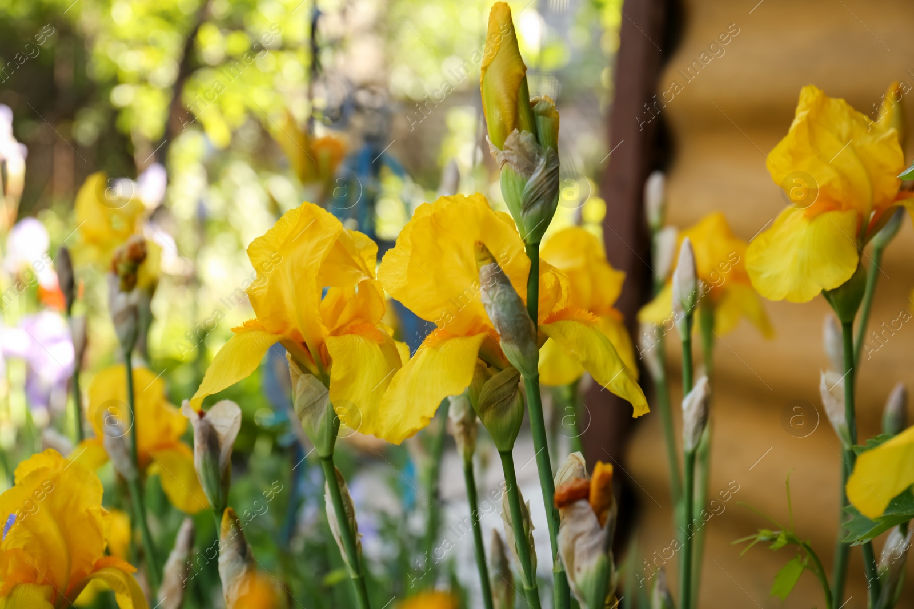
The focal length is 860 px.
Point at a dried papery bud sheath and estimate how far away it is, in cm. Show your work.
Position in the image: (507, 313)
Endpoints: (477, 242), (533, 374)
Size in pixels = √((533 - 477)² + (374 - 242)²) = 143 px
Actual size ≈ 4.5 cm
Depth = focal length × actual size / size in pixels = 860 × 4.5 / 143 = 27.1 cm
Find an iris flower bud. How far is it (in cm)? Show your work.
Position in the image: (214, 447)
Endpoints: (213, 404), (217, 511)
Size in pixels = √((217 - 213)² + (511 - 404)²) = 107 px
Actual size ≈ 4.2 cm
Depth = focal length × actual size / size in pixels = 860 × 4.2 / 107 = 33.8 cm
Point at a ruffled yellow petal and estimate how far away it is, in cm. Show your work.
Position in the image: (452, 261)
Endpoints: (403, 303), (509, 216)
Size in pixels = √((509 - 403)² + (303 - 216)²) = 137 px
Actual size ≈ 4.9 cm
Depth = focal length × actual size / size in pixels = 860 × 4.9 / 137 = 30.8 cm
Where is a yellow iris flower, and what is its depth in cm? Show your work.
Position in the image: (464, 314)
Endpoints: (381, 261), (646, 402)
Size in pixels = √((646 - 381)² + (402 - 261)²) = 300 px
Actual size ≈ 10.6 cm
Depth = focal length × actual size / size in pixels = 860 × 10.6 / 300 = 30.4 cm
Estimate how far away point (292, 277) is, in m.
0.317
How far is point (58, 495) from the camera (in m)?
0.329
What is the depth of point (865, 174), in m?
0.362
